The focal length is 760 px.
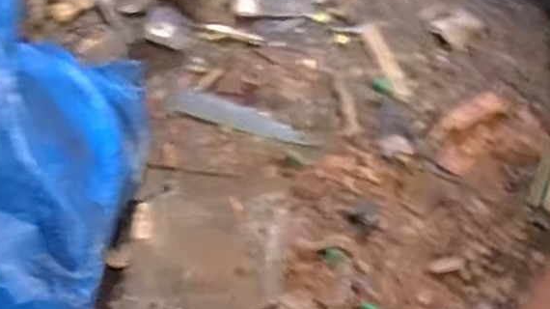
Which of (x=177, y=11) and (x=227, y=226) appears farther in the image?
(x=177, y=11)

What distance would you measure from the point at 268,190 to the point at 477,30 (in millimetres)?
326

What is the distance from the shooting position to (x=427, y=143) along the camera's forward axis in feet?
2.86

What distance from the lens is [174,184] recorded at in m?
0.86

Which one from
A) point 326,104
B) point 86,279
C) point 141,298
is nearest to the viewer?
point 86,279

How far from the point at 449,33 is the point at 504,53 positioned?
7.1cm

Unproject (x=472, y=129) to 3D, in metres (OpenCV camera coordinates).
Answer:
(0.231, -0.029, 0.876)

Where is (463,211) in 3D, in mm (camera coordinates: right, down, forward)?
(211, 64, 840)

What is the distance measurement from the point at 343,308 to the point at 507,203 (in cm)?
22.0

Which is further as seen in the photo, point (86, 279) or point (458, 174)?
point (458, 174)

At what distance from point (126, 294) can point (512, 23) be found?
553mm

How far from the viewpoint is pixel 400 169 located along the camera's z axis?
33.90 inches

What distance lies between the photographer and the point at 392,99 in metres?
0.89

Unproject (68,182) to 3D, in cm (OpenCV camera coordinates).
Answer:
(-17.4, 2.3, 66.2)

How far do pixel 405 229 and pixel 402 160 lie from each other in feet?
0.27

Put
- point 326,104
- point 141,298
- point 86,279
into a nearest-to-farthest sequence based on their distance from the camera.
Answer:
point 86,279
point 141,298
point 326,104

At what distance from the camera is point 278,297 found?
2.649 feet

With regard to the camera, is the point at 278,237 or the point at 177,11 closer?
the point at 278,237

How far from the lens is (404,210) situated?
84.1 centimetres

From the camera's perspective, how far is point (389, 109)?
88.9cm

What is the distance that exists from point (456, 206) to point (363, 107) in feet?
0.52

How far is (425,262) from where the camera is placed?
0.82 meters

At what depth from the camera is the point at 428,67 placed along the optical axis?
909mm
